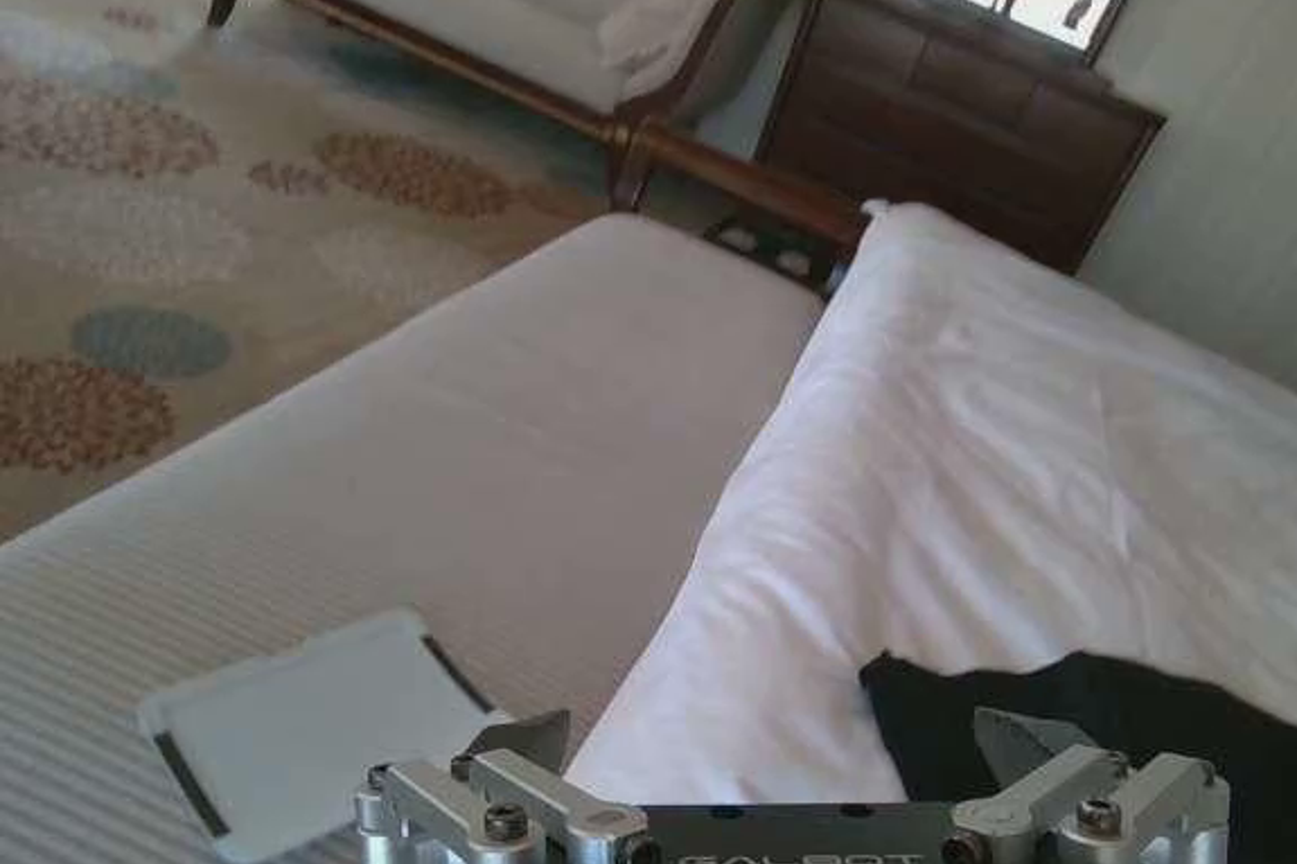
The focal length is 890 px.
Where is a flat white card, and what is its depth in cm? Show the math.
Position in the image: (307, 727)
Opposite edges: (182, 789), (456, 669)
Apparent span = sqrt((456 - 182)^2 + (789 - 669)^2) = 299 px
Real span ≈ 18.5 cm
Distance from the camera = focal length * real span / apparent span = 890 * 18.5 / 299 = 55.1 cm
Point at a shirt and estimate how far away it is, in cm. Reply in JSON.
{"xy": [1264, 849], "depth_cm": 54.1}
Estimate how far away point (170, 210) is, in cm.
197.5
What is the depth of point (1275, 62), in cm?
291.7
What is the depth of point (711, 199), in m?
3.391
